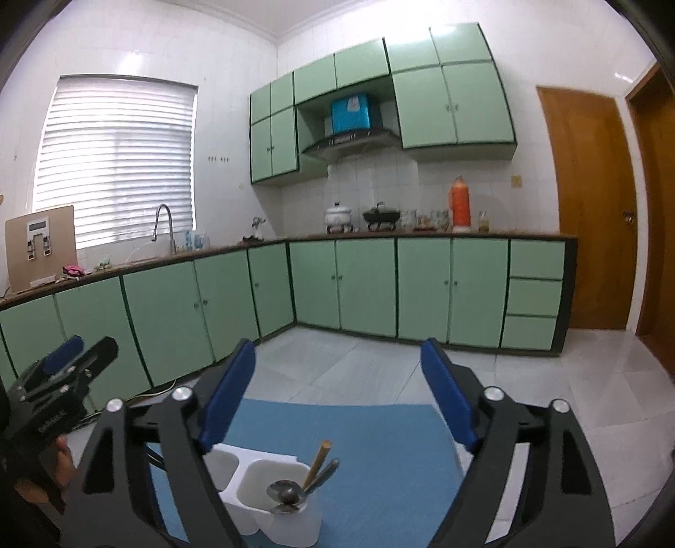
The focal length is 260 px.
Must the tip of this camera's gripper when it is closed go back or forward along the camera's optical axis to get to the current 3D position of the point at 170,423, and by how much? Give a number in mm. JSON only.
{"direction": "back", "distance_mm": 68}

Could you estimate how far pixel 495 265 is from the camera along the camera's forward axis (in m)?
1.312

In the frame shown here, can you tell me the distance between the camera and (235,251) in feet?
5.471

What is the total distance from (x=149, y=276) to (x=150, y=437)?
1457mm

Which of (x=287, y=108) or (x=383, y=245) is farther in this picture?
(x=287, y=108)

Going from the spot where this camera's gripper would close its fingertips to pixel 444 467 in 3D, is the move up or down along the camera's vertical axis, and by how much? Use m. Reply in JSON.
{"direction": "down", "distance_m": 0.251}

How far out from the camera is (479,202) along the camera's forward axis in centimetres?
171.9

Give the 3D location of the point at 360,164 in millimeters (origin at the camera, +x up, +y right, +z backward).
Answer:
(1007, 187, -2170)

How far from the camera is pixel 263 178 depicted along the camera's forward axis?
2.242 meters

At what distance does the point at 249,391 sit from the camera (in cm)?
129.9

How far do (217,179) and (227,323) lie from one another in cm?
129.6

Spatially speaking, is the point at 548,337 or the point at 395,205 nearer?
the point at 548,337

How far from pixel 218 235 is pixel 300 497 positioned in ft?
7.390

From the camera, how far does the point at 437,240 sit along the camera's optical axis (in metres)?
1.475

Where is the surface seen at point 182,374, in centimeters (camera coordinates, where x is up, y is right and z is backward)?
(-60.4, -97.4, -130.7)

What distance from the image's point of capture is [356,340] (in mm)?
1905

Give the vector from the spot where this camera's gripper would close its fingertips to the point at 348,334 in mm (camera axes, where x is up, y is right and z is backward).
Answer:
(-420, 68, -1897)

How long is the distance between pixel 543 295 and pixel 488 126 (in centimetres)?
107.4

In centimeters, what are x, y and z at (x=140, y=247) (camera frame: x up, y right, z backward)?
(21.5, -146.2, -148.3)

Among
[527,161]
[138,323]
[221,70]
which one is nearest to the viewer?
[138,323]

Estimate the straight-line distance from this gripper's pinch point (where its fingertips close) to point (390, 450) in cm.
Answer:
33.4

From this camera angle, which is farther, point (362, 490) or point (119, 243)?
point (119, 243)

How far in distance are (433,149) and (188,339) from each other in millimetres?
1973

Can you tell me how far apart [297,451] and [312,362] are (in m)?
1.306

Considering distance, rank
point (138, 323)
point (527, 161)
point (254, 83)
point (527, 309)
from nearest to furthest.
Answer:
point (138, 323), point (527, 309), point (527, 161), point (254, 83)

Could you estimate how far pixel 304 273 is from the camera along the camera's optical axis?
6.809ft

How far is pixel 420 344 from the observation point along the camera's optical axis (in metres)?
1.690
